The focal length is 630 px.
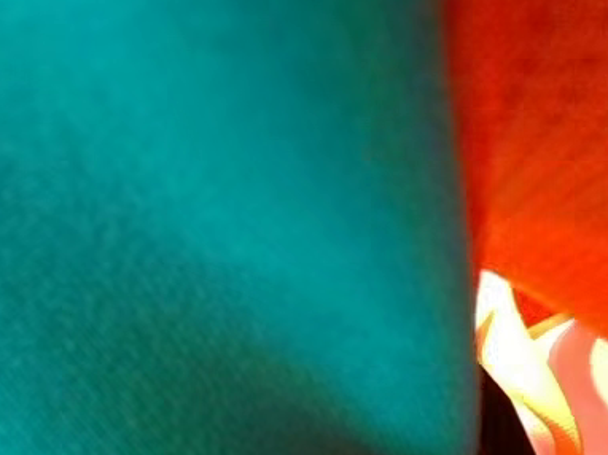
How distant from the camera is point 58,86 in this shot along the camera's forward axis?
0.046 metres

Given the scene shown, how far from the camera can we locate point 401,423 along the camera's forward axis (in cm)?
5.9

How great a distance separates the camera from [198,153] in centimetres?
5.1

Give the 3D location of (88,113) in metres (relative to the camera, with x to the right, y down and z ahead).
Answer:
(-0.017, -0.009, 0.047)

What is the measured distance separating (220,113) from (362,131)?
1.3cm

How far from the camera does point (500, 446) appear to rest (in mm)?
66

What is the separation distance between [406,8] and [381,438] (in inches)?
1.53

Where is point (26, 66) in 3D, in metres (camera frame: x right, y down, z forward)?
(-0.021, -0.012, 0.045)

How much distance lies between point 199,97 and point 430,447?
0.126ft

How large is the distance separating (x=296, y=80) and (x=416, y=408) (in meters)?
0.032

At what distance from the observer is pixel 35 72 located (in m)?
0.045

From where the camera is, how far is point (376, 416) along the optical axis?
2.30 inches

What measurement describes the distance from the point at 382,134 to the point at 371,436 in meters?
0.028

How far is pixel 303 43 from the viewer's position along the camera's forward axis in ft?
0.166

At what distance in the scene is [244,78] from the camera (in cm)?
5.0

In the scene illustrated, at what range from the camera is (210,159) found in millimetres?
51

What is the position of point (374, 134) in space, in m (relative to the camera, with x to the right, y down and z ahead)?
(0.006, -0.008, 0.056)
